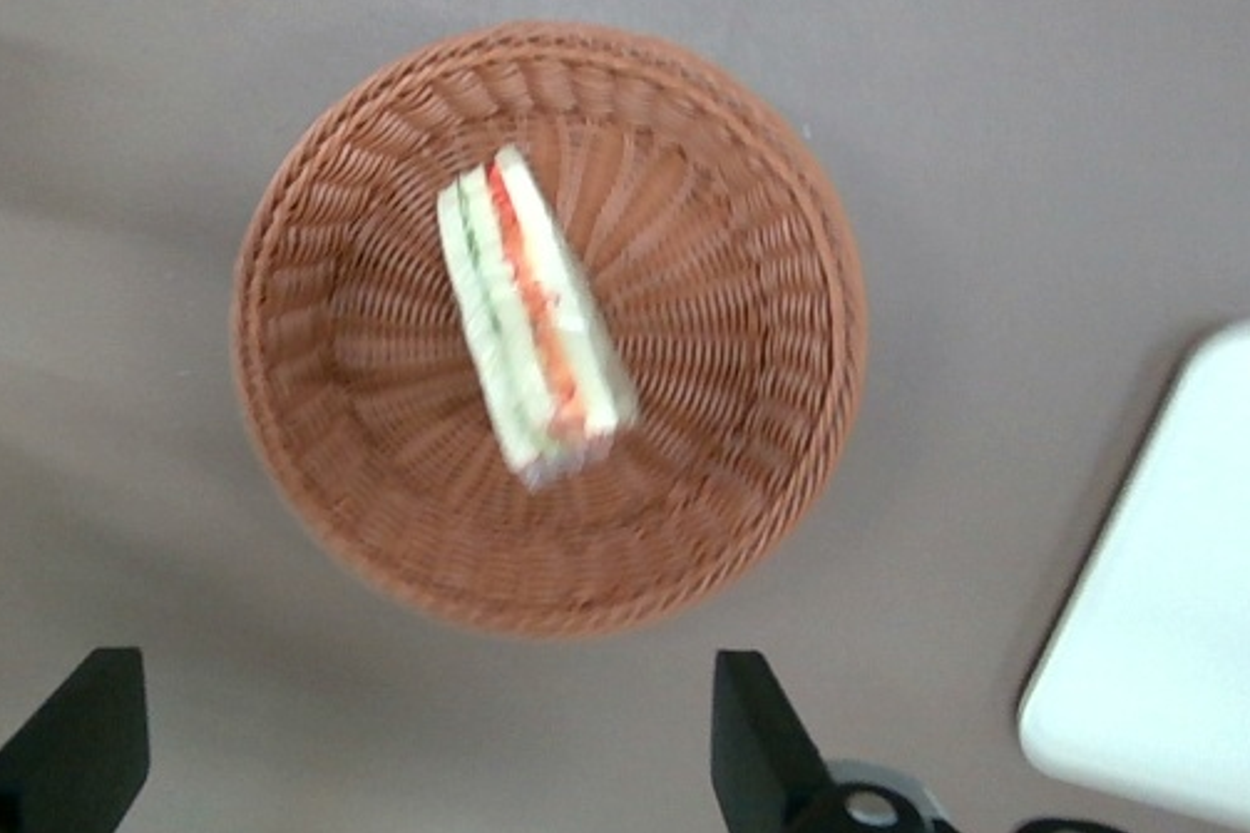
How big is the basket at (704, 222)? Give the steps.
Real span ~ 29.1 cm
Edges: (291, 502), (808, 157)
Apparent span = sqrt((808 - 291)**2 + (502 - 157)**2) = 622 px
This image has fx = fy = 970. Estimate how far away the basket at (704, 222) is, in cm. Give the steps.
Distance = focal length * real span / apparent span = 970 * 29.1 / 622 = 45.4 cm
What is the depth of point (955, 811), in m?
0.56
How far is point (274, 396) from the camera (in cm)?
47.0
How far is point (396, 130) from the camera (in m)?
0.45
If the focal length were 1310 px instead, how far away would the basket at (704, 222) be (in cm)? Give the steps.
Distance = focal length * real span / apparent span = 1310 * 29.1 / 622 = 61.3 cm
